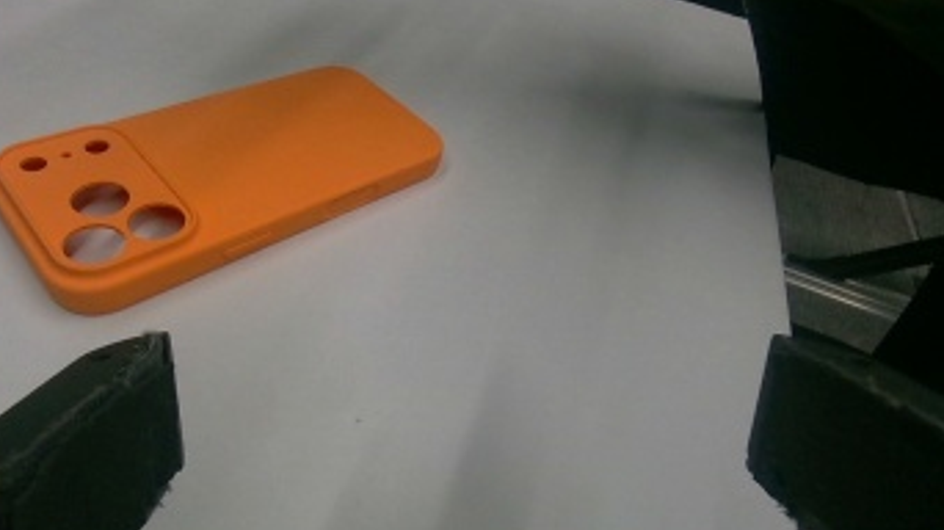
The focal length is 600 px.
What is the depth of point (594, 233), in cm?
24.1
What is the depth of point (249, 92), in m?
0.241
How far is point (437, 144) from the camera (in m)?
0.240
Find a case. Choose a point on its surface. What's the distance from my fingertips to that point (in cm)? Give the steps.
Where the fingertips would meet: at (462, 357), depth ≈ 11.4 cm
Case: at (227, 180), depth ≈ 20.5 cm
Ahead = object depth - fingertip depth = 20.5 - 11.4 = 9.1 cm
Right of the fingertips ≈ -7.2 cm
Down from the fingertips ≈ -5.4 cm
Straight-line distance = sqrt(ahead^2 + right^2 + down^2) = sqrt(9.1^2 + (-7.2)^2 + (-5.4)^2) = 12.8 cm
